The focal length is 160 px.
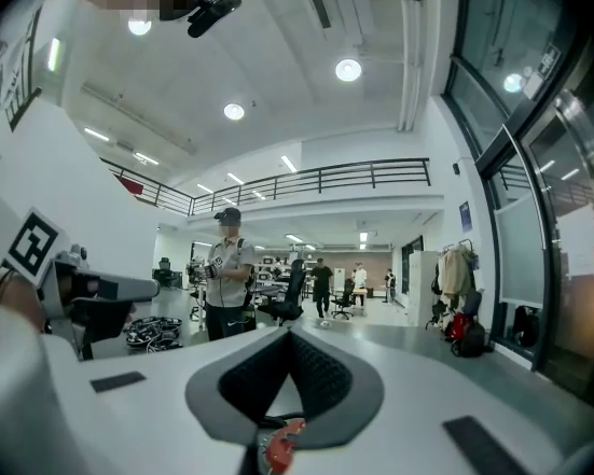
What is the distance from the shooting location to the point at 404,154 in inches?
140.24

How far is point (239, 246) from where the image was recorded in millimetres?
1275

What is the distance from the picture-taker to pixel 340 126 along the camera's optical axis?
168.64 inches

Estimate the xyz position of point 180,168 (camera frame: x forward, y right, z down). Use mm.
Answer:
(6732, -5790, -3550)

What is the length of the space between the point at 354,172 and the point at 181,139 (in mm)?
6615

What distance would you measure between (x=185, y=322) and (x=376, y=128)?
6595 millimetres

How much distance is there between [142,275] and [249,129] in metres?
5.399

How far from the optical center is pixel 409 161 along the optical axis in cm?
340.8

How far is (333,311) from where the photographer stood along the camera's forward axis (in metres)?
4.771

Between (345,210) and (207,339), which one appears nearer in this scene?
(207,339)

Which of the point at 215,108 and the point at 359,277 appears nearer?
the point at 215,108

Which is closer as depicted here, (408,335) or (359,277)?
(408,335)

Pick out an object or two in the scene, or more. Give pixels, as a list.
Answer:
- vacuum (279,445)

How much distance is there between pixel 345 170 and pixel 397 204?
62.10 inches

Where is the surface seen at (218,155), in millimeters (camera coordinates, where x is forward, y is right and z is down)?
(5901, -3202, -3422)

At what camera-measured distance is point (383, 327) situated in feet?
9.163

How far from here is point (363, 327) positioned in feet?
9.324

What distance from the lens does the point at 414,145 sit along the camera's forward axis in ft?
11.510
